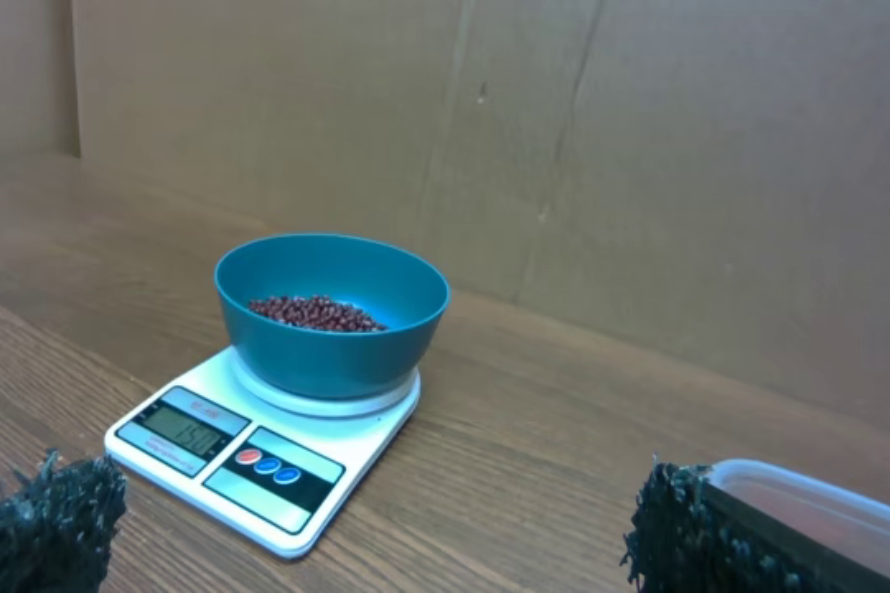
<question>Would moving the gripper 5.5 in in its pointing direction leave it still before the white scale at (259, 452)? True or false?</question>
<answer>true</answer>
<question>Determine the left-right offset of the white scale from the fingertips. Give it in inches. Round it. Tell me briefly.</question>
<answer>3 in left to line up with the white scale.</answer>
<question>so is the blue bowl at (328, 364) left of the tool tip or what
True or false?</question>
<answer>true</answer>
<question>How far ahead, along the approach direction, is the blue bowl from the gripper fingers, in inches? Round it. Tell me briefly.</question>
<answer>The blue bowl: 8 in.</answer>
